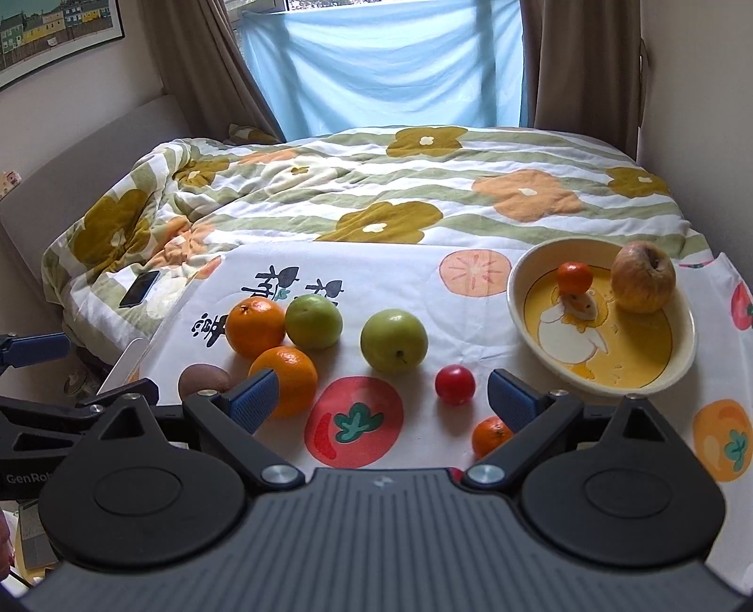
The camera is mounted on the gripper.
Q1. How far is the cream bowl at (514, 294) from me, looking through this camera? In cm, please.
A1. Around 29.4 cm.

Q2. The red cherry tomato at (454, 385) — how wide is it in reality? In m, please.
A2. 0.030 m

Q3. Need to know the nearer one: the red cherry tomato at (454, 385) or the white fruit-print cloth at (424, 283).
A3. The red cherry tomato, by the look of it.

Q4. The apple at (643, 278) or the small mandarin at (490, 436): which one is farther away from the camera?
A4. The apple is deeper.

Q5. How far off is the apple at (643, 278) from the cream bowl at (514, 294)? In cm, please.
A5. It comes to 12.4 cm.

